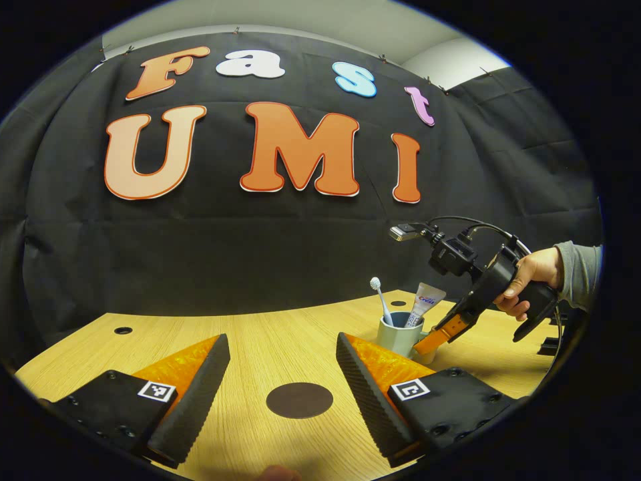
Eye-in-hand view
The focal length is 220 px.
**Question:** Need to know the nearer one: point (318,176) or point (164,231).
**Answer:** Between point (164,231) and point (318,176), the nearer to the camera turns out to be point (164,231).

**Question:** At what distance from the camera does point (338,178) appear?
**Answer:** From where the picture was taken, point (338,178) is about 683 mm away.

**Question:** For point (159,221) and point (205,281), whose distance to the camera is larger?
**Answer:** Comparing point (205,281) and point (159,221), the more distant object is point (205,281).

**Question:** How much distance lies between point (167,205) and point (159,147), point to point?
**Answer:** The real-world distance between point (167,205) and point (159,147) is approximately 202 mm.

